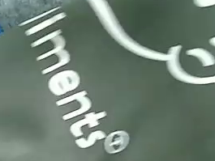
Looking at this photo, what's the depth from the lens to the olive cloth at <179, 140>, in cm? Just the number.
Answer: 19
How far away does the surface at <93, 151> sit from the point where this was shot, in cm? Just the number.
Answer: 19
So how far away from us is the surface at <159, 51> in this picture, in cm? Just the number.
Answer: 19
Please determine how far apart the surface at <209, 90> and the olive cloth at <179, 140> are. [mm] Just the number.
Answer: 29
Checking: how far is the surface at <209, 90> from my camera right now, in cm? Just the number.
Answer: 20
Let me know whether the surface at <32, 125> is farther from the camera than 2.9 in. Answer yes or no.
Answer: yes
